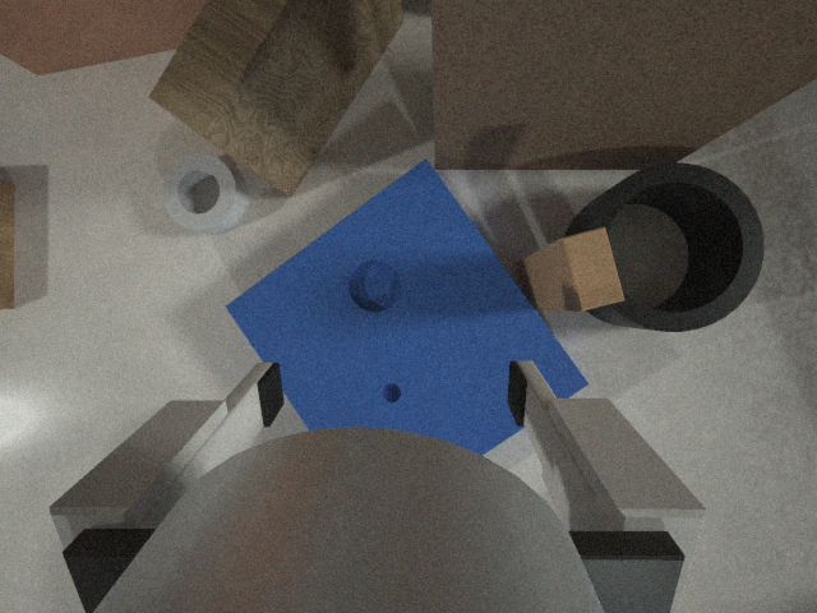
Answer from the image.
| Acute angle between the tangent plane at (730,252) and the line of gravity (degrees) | 0 |
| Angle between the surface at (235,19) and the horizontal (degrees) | 0 |
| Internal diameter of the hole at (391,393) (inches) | 0.5 |
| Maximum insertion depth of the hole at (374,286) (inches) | 0.2 |
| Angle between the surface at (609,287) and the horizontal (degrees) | 0 |
